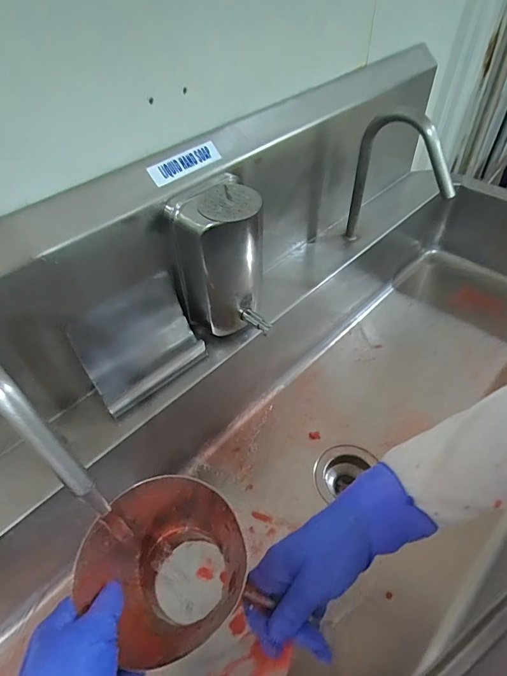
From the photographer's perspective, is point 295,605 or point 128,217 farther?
point 128,217

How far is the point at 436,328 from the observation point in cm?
86.8

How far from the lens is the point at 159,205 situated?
1.549 ft

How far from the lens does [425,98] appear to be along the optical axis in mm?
818

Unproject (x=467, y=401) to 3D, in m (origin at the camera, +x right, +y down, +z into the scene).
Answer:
(0.389, 0.115, 0.730)

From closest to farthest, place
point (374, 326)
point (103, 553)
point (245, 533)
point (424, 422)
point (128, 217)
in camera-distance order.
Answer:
point (103, 553) → point (128, 217) → point (245, 533) → point (424, 422) → point (374, 326)

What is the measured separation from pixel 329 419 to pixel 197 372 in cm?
28.0

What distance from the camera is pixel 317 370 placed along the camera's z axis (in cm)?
79.5

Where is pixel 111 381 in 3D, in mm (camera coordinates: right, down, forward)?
(-184, 56, 519)

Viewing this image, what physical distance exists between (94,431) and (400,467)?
373 millimetres

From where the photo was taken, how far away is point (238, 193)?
0.48 meters

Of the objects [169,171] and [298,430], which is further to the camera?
[298,430]

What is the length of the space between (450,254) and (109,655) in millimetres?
1042

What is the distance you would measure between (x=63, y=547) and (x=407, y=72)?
1.05 meters

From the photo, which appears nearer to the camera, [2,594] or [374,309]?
[2,594]

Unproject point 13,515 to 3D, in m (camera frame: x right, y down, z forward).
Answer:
(-0.278, 0.206, 0.463)

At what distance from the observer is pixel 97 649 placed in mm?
259

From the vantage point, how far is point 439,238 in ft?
3.29

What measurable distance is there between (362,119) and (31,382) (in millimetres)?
637

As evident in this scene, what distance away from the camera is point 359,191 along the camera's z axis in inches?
28.15

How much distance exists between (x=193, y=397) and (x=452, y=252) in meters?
0.75

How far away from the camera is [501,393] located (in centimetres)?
32.9

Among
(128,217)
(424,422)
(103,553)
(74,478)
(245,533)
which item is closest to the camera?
(74,478)
